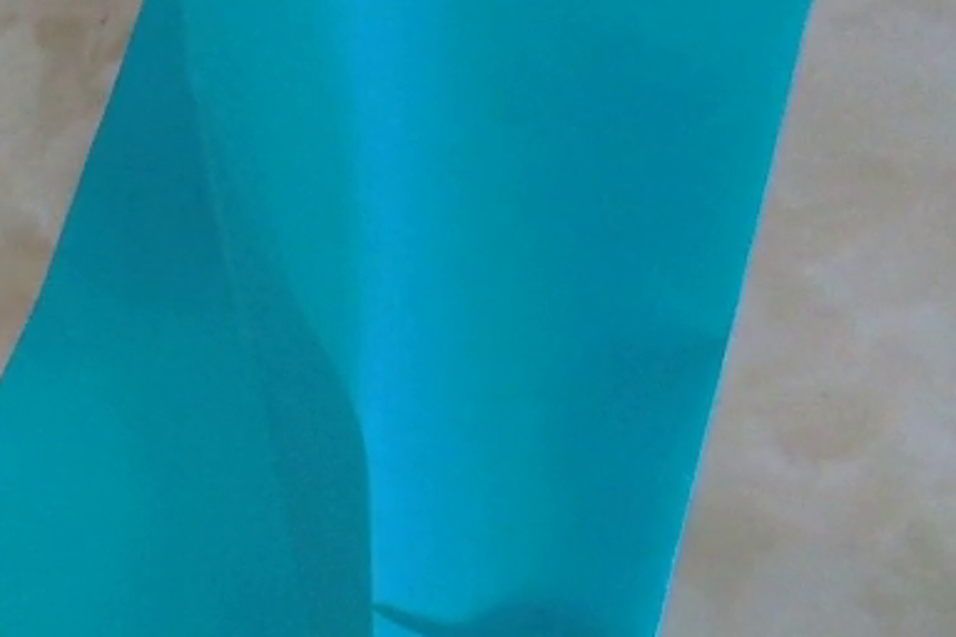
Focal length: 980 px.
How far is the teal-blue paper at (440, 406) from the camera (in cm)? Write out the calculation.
Physical size ~ 9.6 cm
Endpoints: (29, 323), (697, 459)
Apparent size = sqrt((697 - 29)**2 + (459 - 323)**2) = 682 px
Distance from the camera = focal length * physical size / apparent size = 980 * 9.6 / 682 = 13.8 cm
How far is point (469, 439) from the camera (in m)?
0.12
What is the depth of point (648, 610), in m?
0.11
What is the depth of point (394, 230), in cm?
12.6
